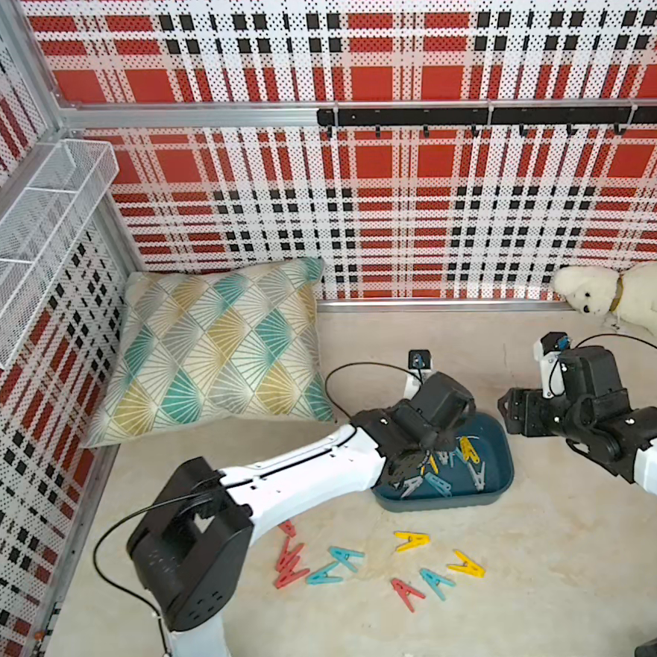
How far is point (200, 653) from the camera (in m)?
0.587
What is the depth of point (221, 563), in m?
0.452
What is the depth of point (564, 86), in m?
0.907
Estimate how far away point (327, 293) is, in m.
1.282
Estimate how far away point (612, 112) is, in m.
0.906
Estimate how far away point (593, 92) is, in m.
0.912
